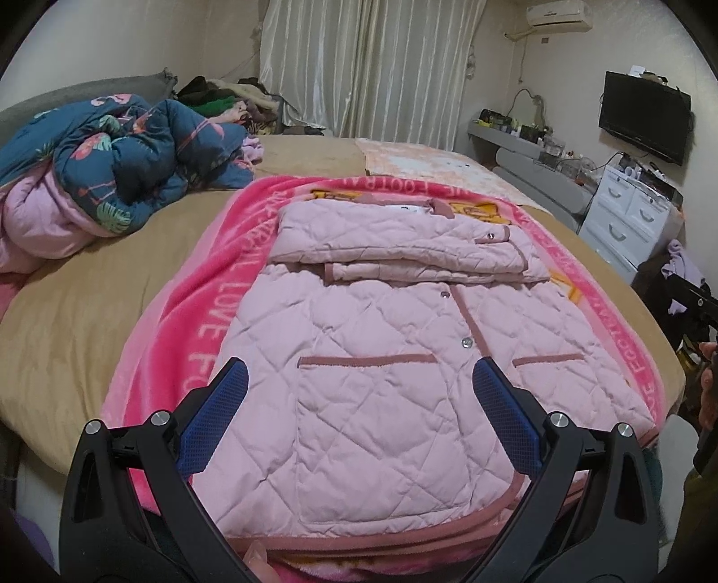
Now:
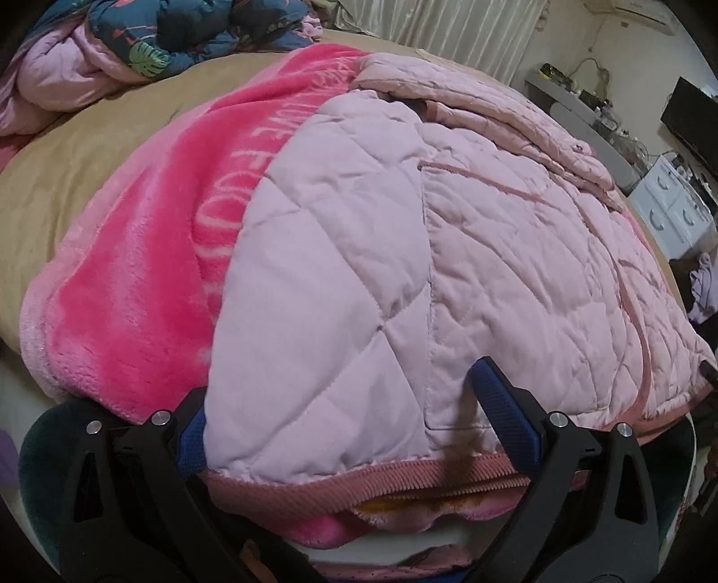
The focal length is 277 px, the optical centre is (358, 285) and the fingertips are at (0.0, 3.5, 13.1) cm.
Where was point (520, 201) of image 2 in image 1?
[373, 373]
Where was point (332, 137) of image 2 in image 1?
[243, 349]
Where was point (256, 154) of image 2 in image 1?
[203, 359]
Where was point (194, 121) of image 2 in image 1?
[158, 327]
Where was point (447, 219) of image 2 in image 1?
[308, 409]
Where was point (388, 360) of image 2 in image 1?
[266, 494]
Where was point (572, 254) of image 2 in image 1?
[416, 404]
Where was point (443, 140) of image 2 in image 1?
[326, 320]
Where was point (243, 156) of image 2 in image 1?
[195, 361]
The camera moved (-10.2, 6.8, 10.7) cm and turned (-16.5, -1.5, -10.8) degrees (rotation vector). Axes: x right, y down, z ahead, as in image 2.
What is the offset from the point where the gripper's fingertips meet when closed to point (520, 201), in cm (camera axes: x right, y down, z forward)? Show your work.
Same point in image 1: (373, 373)
Lens distortion: too large to triangulate
Depth ≈ 16.7 cm
Right of the camera ≈ 11.6 cm
Down from the camera ≈ -6.0 cm
Offset = (right, down, depth) − fingertips = (11.6, -6.0, 16.7) − (0.0, 3.5, 13.1) = (11.6, -9.5, 3.6) cm
Between the fingers? no
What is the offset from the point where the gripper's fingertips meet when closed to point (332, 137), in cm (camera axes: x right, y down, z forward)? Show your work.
Same point in image 1: (243, 349)
Lens distortion: too large to triangulate
Depth ≈ 16.9 cm
Right of the camera ≈ -1.8 cm
Down from the camera ≈ -10.1 cm
Offset = (right, down, depth) − fingertips = (-1.8, -10.1, 16.9) − (0.0, 3.5, 13.1) = (-1.8, -13.6, 3.8) cm
Between the fingers? no
